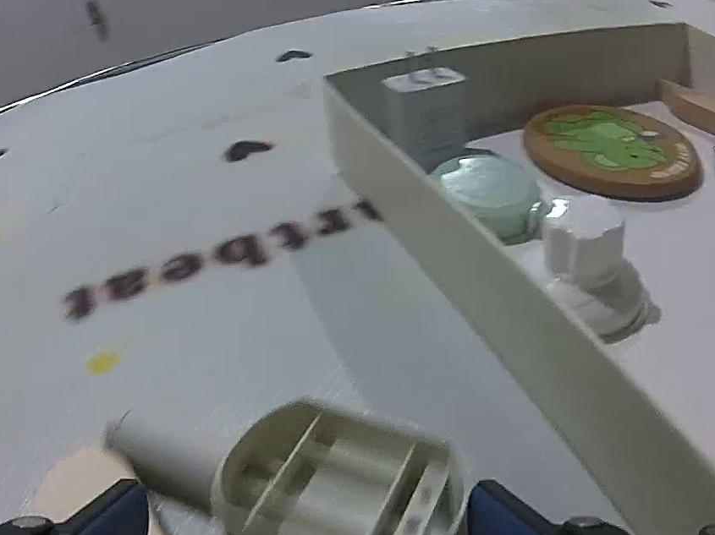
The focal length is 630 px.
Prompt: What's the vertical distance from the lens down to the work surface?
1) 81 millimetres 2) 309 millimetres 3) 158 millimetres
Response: 3

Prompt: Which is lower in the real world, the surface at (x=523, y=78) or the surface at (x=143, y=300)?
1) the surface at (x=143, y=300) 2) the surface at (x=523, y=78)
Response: 1

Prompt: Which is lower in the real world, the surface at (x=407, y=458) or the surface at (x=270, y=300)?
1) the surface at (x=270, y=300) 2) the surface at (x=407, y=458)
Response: 1

